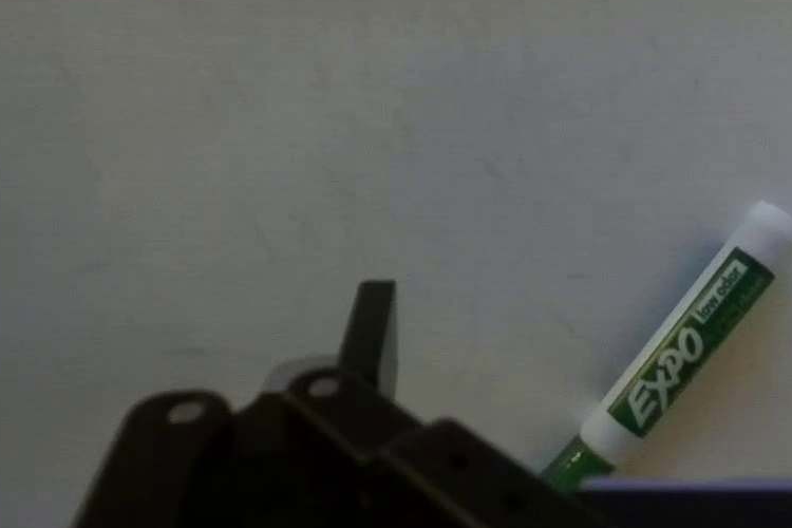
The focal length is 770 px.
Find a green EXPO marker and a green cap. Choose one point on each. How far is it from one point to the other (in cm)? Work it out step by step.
Green EXPO marker: pixel (727, 289), depth ≈ 23.2 cm
Green cap: pixel (577, 464), depth ≈ 23.9 cm
Offset in the image plane ≈ 7.0 cm
Depth offset = 23.9 − 23.2 = 0.7 cm
Total distance = √(offset in the image plane² + depth offset²) = √(7.0² + 0.7²) = 7.0 cm
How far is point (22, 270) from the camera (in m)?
0.25
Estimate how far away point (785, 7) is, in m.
0.24
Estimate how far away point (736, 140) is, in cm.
24.5
